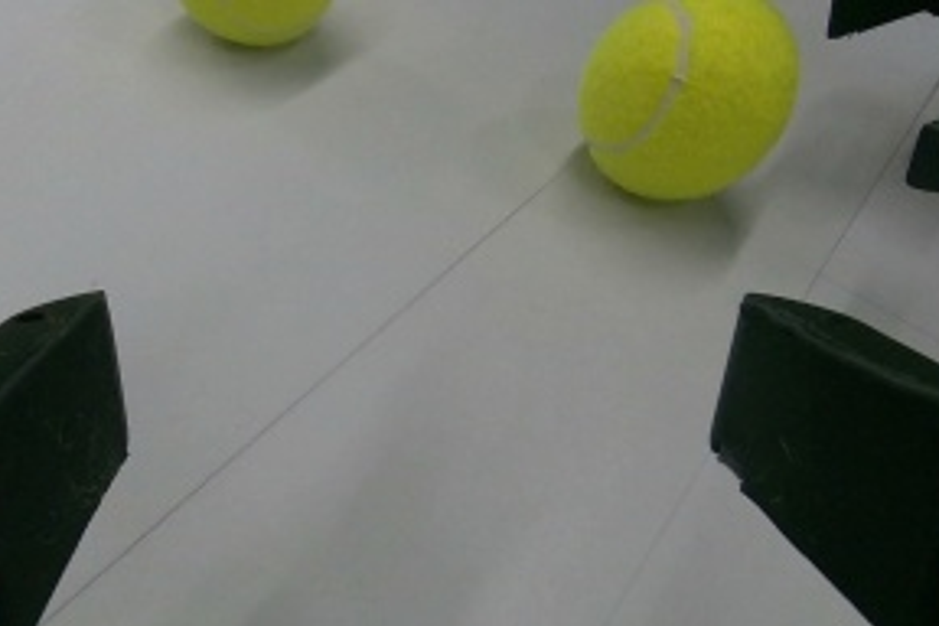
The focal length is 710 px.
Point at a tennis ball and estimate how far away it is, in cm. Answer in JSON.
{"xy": [689, 79], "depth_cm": 20.5}
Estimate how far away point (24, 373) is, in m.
0.074
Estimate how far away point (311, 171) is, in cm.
23.9
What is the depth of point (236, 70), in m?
0.266
